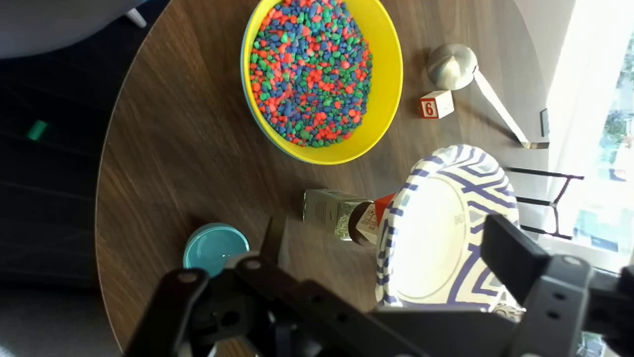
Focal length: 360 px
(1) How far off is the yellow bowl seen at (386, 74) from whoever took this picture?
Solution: approx. 37.7 cm
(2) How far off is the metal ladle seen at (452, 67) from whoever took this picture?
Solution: approx. 45.2 cm
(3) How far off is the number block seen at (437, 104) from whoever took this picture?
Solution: approx. 46.7 cm
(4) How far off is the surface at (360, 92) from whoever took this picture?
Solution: approx. 37.8 cm
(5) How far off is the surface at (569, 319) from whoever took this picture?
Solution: approx. 8.4 cm
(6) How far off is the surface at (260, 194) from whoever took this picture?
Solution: approx. 39.6 cm
